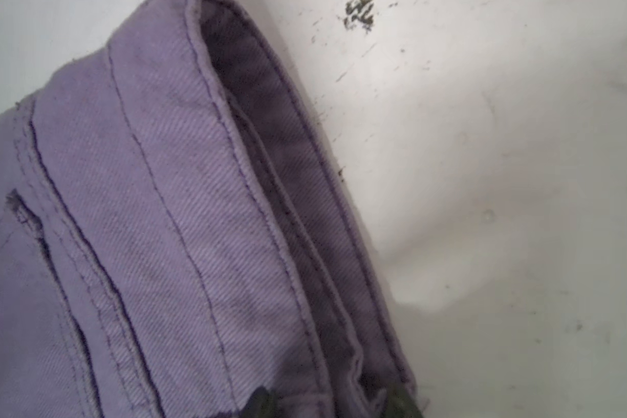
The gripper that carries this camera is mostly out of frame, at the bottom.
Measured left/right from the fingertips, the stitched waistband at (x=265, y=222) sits 1.8 cm to the left.
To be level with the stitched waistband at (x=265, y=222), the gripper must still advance 2.0 cm.
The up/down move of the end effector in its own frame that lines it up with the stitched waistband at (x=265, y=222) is 4.2 cm up.
